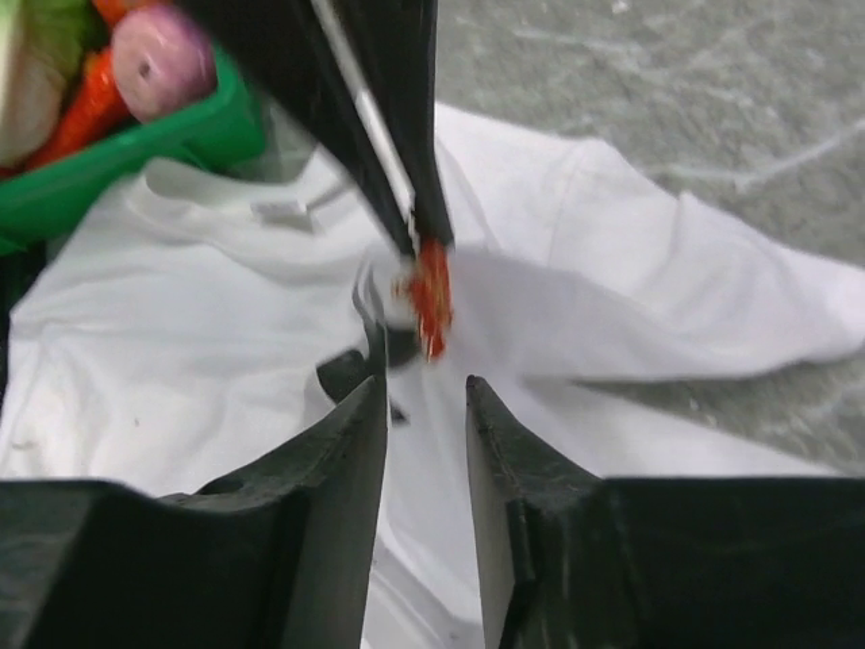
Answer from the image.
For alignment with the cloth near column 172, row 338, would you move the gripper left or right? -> left
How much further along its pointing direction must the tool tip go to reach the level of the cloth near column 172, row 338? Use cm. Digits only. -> 12.0
